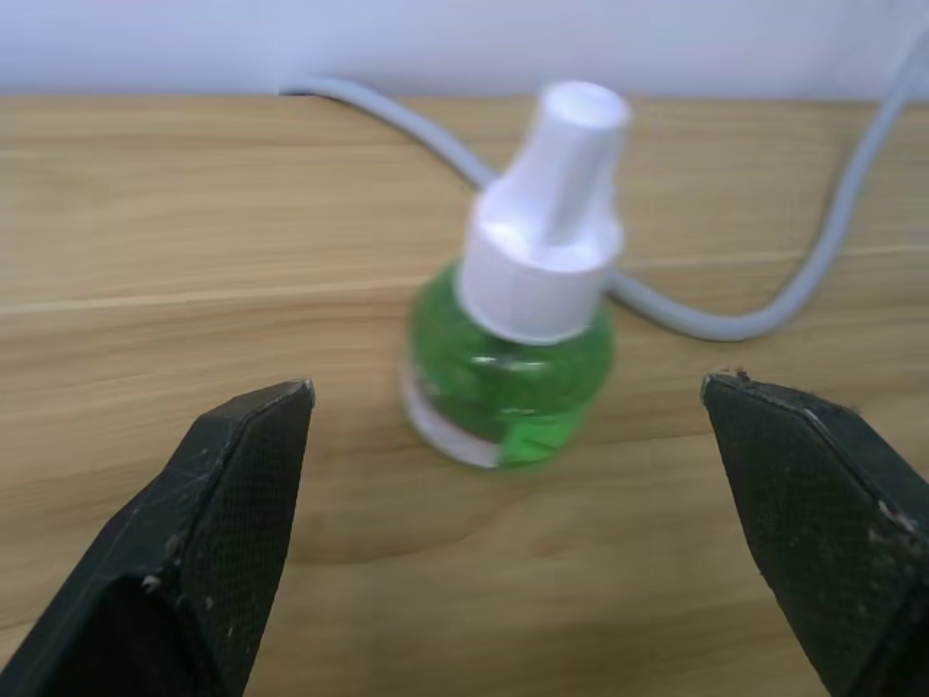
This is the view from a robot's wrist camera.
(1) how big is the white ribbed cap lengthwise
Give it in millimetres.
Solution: 45
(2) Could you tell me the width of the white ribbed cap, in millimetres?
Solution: 24
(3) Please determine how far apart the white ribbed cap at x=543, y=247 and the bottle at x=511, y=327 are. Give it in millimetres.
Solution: 18
